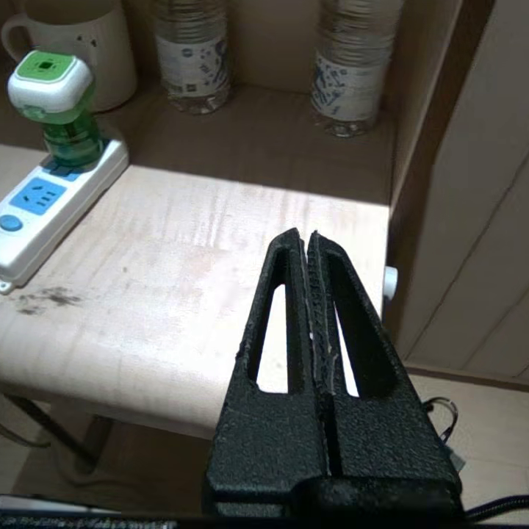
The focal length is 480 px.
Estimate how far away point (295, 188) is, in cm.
43.7
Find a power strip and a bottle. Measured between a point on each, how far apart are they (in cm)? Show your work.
Power strip: at (9, 243), depth ≈ 36.2 cm
Bottle: at (192, 87), depth ≈ 46.7 cm
Offset across the image ≈ 20.2 cm
Depth offset = 46.7 − 36.2 = 10.5 cm
Straight-line distance = √(offset across the image² + depth offset²) = √(20.2² + 10.5²) = 22.8 cm
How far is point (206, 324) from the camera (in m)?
0.357
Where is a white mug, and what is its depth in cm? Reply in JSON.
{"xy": [77, 28], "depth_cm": 39.7}
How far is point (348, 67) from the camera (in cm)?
38.3
